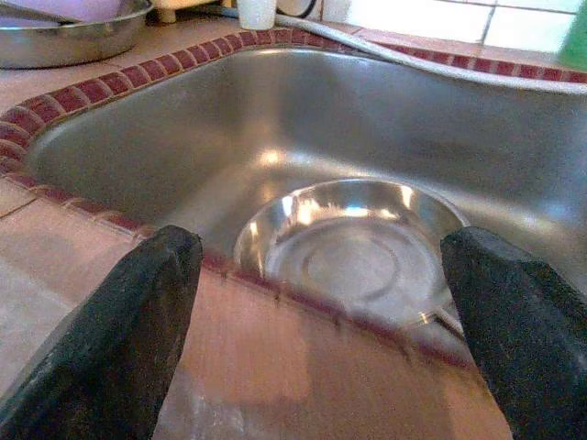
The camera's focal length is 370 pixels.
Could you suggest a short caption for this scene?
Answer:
Gripper reaching toward a metal dish in a sink
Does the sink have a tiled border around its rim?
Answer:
Yes, a dark red one.
Point (443, 110) is how far from the camera? Answer in meters.
Answer:
0.364 meters
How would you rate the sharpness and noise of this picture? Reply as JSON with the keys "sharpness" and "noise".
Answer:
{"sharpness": "soft, with some blur in the foreground", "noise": "noticeable grain"}
In this picture, how far from the camera is point (284, 159)? Answer in meters.
Answer:
0.437 meters
Under 0.2 meters from the camera, point (467, 31)? (Y/N)
Answer:
N
Of the steel dish at pixel (353, 248) and point (377, 376), which sits deeper in the scene?
Answer:
The steel dish at pixel (353, 248)
